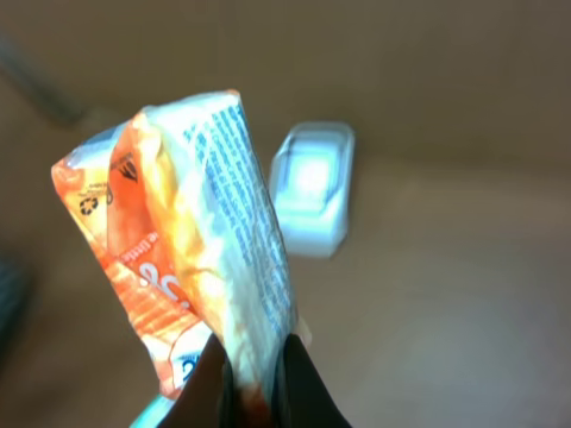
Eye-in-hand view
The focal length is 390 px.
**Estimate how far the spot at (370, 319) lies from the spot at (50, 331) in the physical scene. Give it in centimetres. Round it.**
Straight line: 46 centimetres.

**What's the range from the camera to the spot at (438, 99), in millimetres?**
About 420 millimetres from the camera.

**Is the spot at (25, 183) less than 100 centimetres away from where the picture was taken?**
Yes

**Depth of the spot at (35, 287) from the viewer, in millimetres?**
Roughly 598 millimetres.

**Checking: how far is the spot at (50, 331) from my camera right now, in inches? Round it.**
Looks like 22 inches.

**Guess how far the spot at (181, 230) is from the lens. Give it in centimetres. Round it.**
7 centimetres from the camera.

